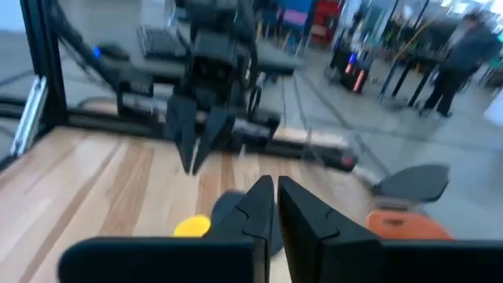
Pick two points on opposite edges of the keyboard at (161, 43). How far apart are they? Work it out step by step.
True size ~ 15.7 cm
Opposite edges: (139, 41), (182, 45)
Apparent size = sqrt((182 - 139)**2 + (45 - 41)**2) = 43 px
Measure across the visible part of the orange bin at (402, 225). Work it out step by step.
True size ~ 13.1 cm
Opposite edges: (367, 223), (443, 227)
Apparent size = sqrt((443 - 367)**2 + (227 - 223)**2) = 76 px
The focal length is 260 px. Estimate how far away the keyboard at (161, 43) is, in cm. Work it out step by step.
Depth = focal length * true size / apparent size = 260 * 15.7 / 43 = 94.9 cm
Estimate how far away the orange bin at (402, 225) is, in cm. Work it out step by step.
Depth = focal length * true size / apparent size = 260 * 13.1 / 76 = 44.8 cm
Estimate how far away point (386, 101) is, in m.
4.730
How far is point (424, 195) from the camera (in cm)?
42.2
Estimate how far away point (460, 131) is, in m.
4.240
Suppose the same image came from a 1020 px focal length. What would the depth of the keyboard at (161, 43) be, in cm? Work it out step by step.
Depth = focal length * true size / apparent size = 1020 * 15.7 / 43 = 372.4 cm
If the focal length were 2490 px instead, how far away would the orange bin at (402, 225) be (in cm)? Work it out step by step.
Depth = focal length * true size / apparent size = 2490 * 13.1 / 76 = 429.2 cm
